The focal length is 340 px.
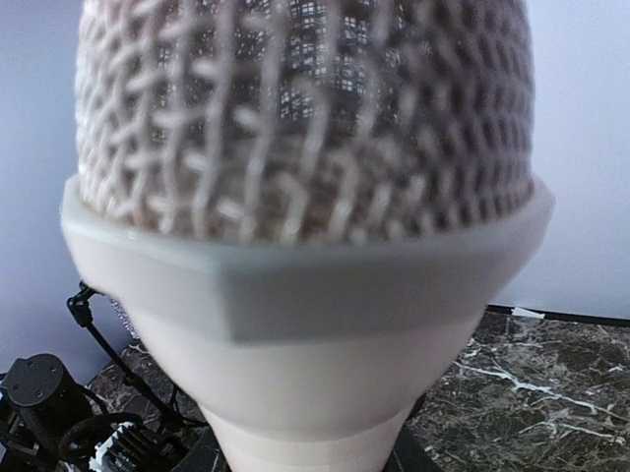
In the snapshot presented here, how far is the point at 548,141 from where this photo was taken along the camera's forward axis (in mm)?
370

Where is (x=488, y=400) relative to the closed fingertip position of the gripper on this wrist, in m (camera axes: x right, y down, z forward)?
(0.265, 0.187, 0.308)

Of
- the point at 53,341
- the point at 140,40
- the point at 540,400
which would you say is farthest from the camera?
the point at 53,341

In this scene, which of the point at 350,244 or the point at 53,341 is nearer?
the point at 350,244

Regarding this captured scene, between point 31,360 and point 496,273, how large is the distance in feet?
1.04

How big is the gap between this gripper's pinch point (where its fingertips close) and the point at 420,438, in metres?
0.41

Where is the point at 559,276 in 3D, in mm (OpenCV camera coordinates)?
(432, 68, 460)

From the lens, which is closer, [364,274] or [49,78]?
[364,274]

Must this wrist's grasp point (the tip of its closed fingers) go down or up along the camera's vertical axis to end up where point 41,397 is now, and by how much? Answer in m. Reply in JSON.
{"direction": "down", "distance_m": 0.067}

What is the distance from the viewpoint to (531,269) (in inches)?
19.23

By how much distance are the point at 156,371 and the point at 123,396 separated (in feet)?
0.32

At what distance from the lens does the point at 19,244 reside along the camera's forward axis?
55.7 centimetres

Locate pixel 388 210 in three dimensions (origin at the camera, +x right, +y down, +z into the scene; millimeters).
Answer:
(10, -3, 42)

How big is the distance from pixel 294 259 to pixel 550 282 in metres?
0.61

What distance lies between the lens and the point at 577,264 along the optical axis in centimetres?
42.9

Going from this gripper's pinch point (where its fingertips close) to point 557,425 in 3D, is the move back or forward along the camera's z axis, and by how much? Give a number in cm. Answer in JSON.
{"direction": "forward", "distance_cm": 22.9}

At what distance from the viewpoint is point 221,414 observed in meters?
0.05

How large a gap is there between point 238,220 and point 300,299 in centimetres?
1.2

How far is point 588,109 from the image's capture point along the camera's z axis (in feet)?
1.02

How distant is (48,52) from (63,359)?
2.421 feet

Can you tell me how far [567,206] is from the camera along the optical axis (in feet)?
1.31

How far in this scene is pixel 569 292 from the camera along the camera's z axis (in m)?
0.46

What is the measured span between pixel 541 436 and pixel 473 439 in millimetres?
427

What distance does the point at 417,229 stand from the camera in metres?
0.04

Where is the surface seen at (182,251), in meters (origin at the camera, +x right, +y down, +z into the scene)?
(-0.016, 0.002, 0.041)

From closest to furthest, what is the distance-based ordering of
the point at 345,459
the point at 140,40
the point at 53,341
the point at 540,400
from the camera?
1. the point at 140,40
2. the point at 345,459
3. the point at 540,400
4. the point at 53,341
